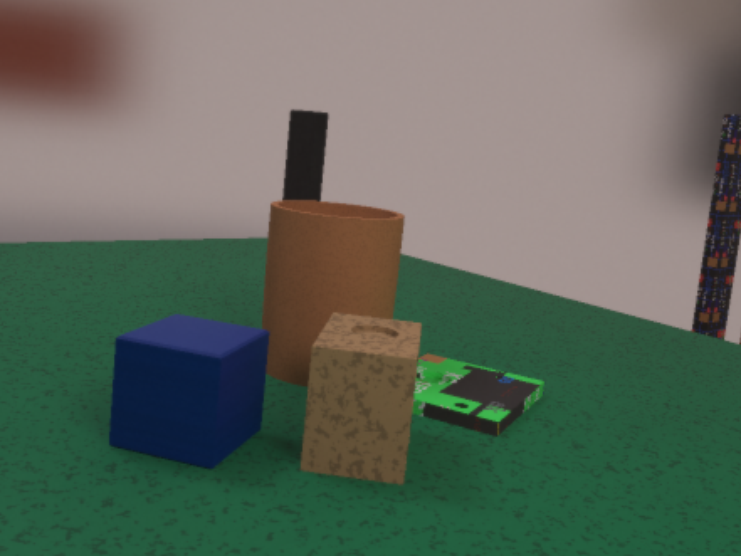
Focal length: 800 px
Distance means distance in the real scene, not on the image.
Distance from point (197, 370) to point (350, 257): 15.0 centimeters
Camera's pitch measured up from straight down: 79 deg
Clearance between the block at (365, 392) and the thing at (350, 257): 5.0 centimeters
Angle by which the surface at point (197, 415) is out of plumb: 0 deg
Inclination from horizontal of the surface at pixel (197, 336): 0 deg
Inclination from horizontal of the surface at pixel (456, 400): 2 deg
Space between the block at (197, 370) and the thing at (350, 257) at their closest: 8.0 centimeters
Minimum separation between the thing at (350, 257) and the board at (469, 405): 0.8 centimeters
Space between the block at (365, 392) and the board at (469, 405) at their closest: 2.6 centimeters
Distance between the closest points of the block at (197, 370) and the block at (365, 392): 2.9 centimeters
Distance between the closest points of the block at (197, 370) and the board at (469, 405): 8.6 centimeters
